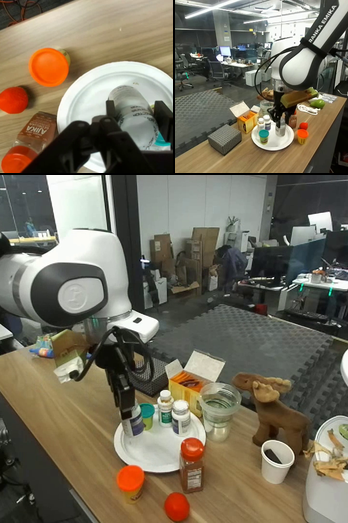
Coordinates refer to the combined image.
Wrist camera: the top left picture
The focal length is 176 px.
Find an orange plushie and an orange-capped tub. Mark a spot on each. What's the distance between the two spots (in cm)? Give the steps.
Orange plushie: at (11, 100), depth: about 26.2 cm
Orange-capped tub: at (49, 67), depth: about 23.1 cm
Difference across the image: about 8.0 cm
Depth difference = 26.2 - 23.1 = 3.1 cm
Distance = sqrt(difference across the image^2 + depth difference^2) = sqrt(8.0^2 + 3.1^2) = 8.6 cm
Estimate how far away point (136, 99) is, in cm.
16.9
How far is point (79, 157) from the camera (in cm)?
11.7
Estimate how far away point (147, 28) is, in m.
0.260
